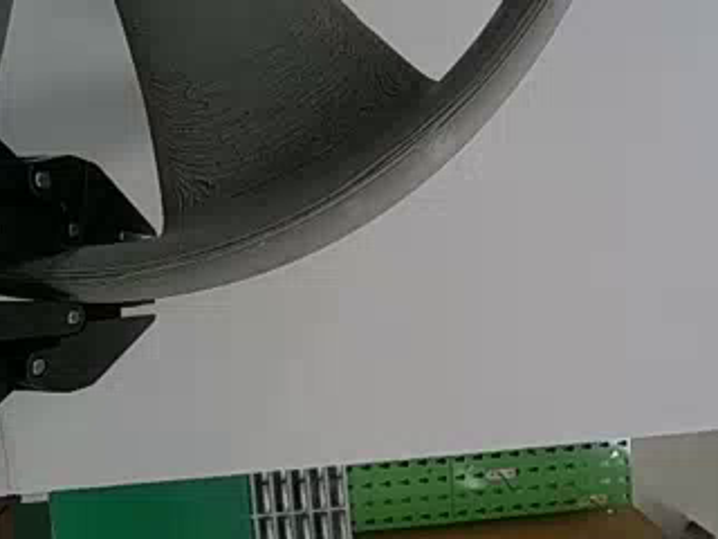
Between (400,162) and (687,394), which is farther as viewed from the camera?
(687,394)

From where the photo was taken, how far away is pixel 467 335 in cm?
36.4

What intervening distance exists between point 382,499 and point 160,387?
118.3 cm

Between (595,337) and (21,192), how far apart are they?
372mm

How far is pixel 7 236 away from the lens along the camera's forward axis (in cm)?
10.7

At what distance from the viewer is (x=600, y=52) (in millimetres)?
357

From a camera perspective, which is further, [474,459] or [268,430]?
[474,459]

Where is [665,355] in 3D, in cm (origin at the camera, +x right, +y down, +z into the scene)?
(23.5, 6.7, 37.3)

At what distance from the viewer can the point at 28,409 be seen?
34.9 cm

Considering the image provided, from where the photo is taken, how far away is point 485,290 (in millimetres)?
362

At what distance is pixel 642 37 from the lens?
35.9 cm

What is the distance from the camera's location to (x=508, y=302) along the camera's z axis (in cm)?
36.4

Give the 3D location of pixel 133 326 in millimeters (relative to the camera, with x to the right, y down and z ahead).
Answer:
(-62, 16, 131)

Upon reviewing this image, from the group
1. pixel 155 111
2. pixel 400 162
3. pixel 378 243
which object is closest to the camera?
pixel 400 162

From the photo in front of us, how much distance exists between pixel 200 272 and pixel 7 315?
39 millimetres

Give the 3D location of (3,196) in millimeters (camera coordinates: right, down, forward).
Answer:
(-83, -17, 110)

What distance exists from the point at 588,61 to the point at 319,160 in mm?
318

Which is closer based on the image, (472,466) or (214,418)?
(214,418)

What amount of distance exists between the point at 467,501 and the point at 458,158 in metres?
1.29

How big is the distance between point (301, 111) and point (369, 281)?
0.23 metres

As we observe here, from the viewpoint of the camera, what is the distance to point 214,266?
11.3cm

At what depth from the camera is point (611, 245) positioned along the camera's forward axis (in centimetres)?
36.6

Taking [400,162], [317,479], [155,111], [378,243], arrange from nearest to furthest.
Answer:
[400,162] → [155,111] → [378,243] → [317,479]
